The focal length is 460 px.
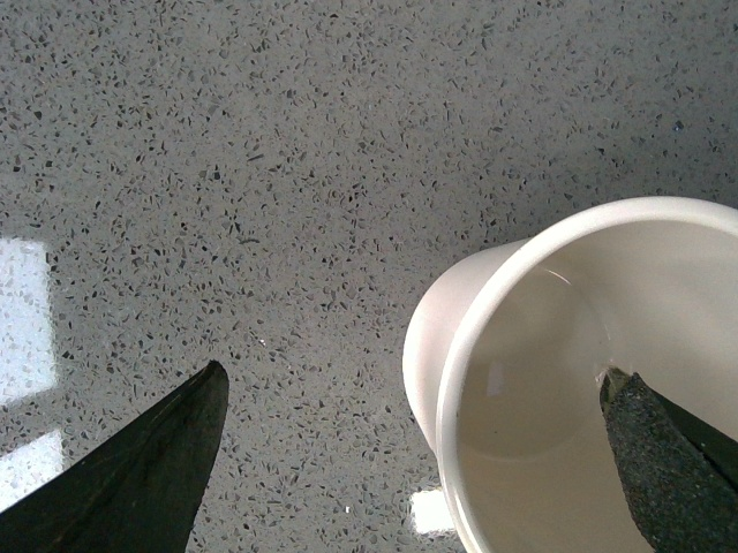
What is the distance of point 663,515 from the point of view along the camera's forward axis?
81 mm

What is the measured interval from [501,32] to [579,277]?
9.8cm

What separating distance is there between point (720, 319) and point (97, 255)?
19.8 cm

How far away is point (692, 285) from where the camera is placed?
0.121 metres

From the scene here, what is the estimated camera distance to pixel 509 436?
17.1 cm

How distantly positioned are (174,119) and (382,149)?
3.03 inches

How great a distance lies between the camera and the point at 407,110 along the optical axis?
17.3cm

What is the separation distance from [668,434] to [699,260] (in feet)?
0.168

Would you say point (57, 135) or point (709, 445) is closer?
point (709, 445)

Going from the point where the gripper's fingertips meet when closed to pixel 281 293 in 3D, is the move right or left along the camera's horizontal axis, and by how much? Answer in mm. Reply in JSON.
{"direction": "left", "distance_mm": 40}

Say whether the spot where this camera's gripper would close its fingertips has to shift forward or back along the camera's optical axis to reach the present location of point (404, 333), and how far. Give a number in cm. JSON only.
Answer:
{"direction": "forward", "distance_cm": 7.0}

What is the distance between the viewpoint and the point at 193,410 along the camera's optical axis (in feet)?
0.273

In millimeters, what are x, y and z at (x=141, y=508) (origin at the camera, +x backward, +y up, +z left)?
(-70, -34, 35)

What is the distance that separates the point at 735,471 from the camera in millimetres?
69

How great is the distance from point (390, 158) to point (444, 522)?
13.8 cm

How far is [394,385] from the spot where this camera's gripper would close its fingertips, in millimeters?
71

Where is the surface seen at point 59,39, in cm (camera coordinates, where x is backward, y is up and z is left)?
(-16.7, 8.9, 11.3)

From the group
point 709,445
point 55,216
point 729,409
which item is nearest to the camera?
point 709,445

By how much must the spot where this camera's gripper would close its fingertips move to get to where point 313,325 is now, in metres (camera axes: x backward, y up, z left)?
(-0.068, 0.006, 0.029)

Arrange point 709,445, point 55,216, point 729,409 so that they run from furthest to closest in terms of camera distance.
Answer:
point 55,216 > point 729,409 > point 709,445

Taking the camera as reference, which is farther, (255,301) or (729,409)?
(255,301)

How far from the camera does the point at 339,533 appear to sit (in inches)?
6.66

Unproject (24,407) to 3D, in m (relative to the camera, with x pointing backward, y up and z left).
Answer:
(-0.162, -0.044, 0.122)

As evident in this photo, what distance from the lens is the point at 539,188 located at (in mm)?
176

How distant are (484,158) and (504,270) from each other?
0.330ft

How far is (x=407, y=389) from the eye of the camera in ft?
0.515

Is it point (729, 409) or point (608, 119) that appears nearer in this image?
point (729, 409)
